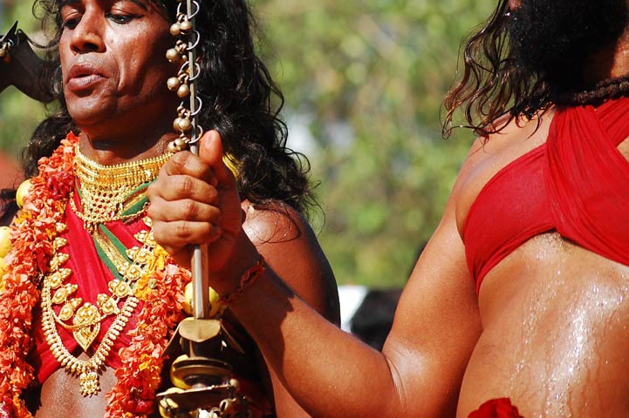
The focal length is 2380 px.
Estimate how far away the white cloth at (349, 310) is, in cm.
1206.2
